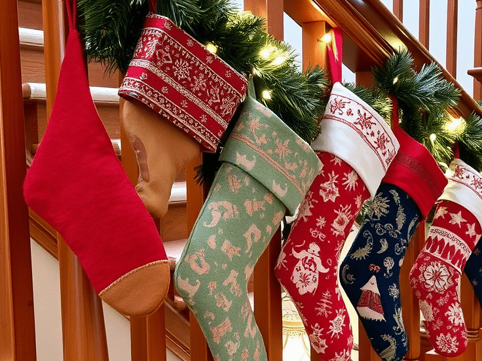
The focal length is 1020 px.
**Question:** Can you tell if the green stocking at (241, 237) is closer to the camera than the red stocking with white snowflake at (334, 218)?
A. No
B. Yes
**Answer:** B. Yes

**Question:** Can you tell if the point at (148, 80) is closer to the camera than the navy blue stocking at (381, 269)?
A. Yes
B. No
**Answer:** A. Yes

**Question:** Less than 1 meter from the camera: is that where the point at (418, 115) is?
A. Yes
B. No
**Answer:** B. No

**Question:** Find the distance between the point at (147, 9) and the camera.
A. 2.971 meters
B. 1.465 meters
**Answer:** B. 1.465 meters

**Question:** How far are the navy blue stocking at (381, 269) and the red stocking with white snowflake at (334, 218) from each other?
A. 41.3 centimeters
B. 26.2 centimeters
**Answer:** B. 26.2 centimeters

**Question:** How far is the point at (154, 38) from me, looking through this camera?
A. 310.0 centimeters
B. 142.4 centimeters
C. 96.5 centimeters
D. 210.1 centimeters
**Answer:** B. 142.4 centimeters

